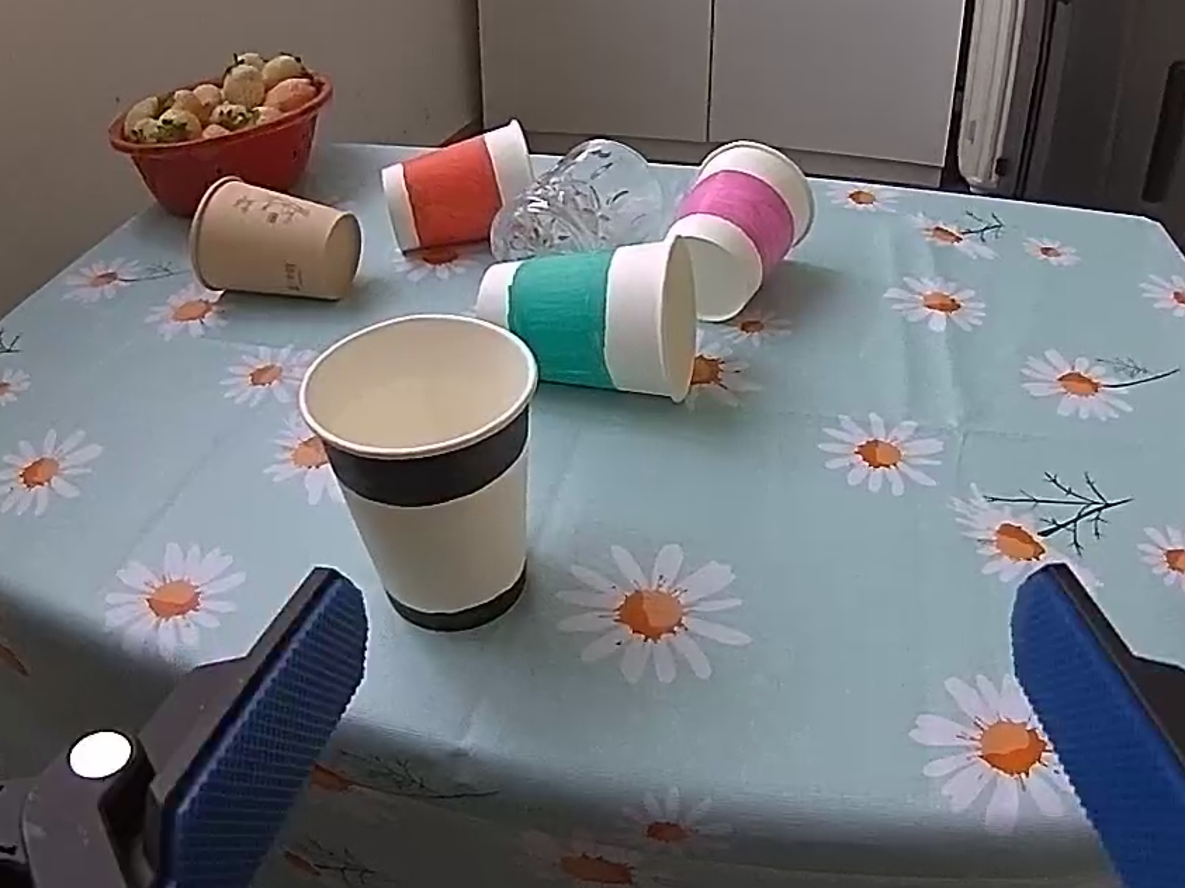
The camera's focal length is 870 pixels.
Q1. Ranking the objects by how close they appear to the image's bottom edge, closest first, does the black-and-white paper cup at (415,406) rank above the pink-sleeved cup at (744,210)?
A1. yes

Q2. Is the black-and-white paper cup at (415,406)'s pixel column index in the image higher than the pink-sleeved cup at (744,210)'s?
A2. no

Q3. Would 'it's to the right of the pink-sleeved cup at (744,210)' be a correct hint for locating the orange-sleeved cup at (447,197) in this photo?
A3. no

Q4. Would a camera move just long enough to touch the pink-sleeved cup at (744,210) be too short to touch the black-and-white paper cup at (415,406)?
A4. no

